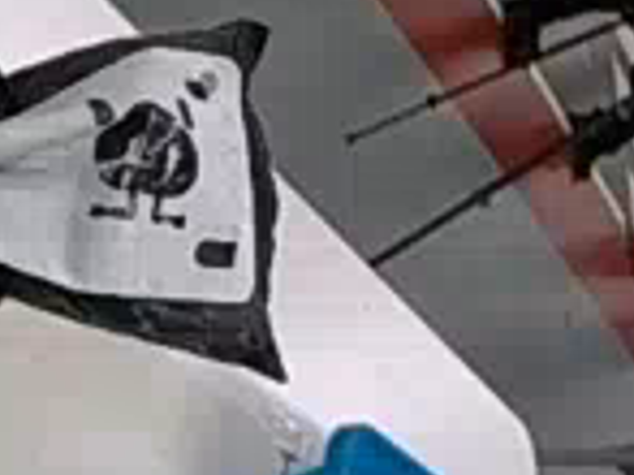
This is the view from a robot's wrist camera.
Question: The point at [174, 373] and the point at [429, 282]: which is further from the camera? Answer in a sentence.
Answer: As for the point at [174, 373] and the point at [429, 282], the farther away is the point at [429, 282].

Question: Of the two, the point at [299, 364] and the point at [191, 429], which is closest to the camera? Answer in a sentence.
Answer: When the point at [299, 364] and the point at [191, 429] are compared by distance to the camera, the closer is the point at [191, 429].

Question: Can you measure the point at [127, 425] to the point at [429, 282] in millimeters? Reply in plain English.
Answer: Straight-line distance, the point at [127, 425] to the point at [429, 282]: 2371 millimeters.

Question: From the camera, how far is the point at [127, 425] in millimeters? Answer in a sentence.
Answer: The point at [127, 425] has a depth from the camera of 435 millimeters.

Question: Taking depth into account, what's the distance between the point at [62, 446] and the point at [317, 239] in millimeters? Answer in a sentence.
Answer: The 3D distance between the point at [62, 446] and the point at [317, 239] comes to 263 millimeters.

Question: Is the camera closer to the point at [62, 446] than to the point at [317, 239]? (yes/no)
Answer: Yes.

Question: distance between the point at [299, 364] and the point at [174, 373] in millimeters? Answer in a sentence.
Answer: The point at [174, 373] lies at a distance from the point at [299, 364] of about 119 millimeters.

